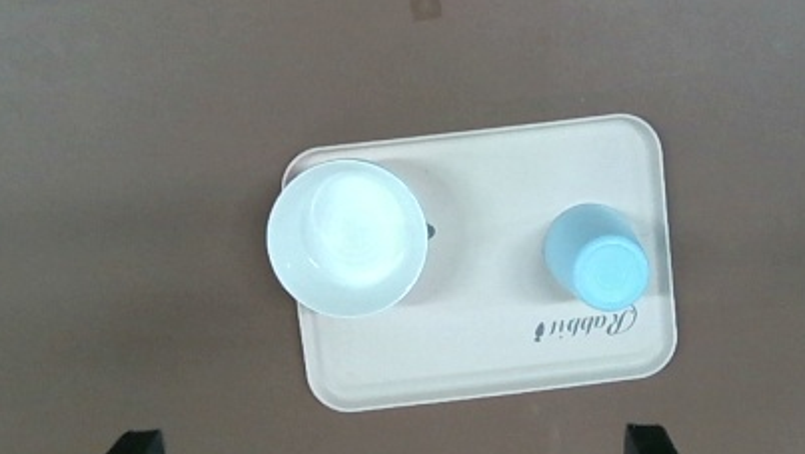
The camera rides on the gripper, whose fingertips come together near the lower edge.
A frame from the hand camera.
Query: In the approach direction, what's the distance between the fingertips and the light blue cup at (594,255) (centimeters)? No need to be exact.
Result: Roughly 38 centimeters ahead of the tips.
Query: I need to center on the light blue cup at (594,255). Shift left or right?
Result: Right, judging by the image.
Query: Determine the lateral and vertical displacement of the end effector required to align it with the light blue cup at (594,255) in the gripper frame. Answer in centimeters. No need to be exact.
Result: It's 11 centimeters to the right and 5 centimeters down.
